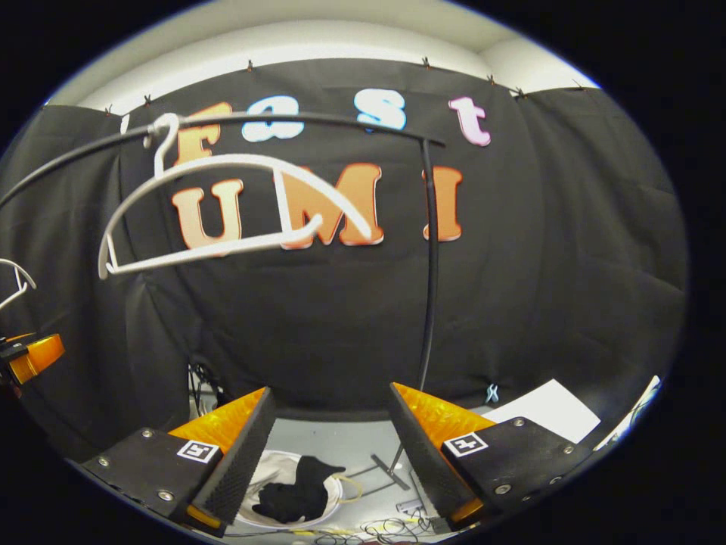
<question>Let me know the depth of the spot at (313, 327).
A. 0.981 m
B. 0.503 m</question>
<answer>A. 0.981 m</answer>
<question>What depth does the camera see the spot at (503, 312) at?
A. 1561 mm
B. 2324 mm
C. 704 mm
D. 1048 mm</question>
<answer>D. 1048 mm</answer>
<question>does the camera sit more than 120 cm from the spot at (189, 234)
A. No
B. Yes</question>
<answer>A. No</answer>
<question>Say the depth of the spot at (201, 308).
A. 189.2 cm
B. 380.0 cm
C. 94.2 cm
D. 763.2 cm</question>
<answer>C. 94.2 cm</answer>
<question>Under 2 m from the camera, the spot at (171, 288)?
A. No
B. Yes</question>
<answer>B. Yes</answer>
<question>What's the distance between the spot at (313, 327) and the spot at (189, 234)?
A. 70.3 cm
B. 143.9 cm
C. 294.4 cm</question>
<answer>A. 70.3 cm</answer>
